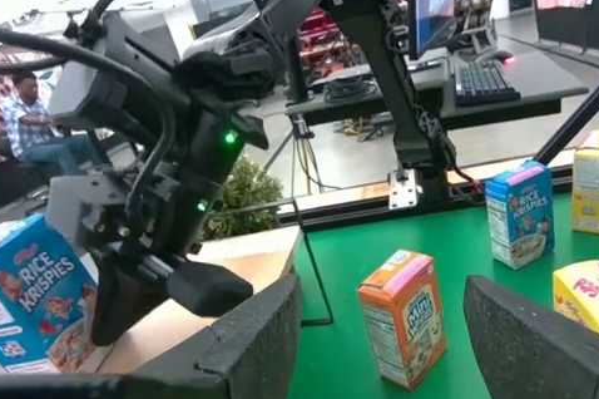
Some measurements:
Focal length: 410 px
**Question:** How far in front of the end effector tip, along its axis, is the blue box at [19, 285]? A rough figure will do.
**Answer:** 0.15 m

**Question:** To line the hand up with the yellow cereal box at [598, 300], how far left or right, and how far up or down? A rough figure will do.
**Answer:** 0.17 m right, 0.10 m down

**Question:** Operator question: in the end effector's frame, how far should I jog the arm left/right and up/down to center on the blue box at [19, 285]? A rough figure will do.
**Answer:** 0.24 m left, 0.08 m down

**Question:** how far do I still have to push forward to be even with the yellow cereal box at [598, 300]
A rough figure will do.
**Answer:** 0.16 m

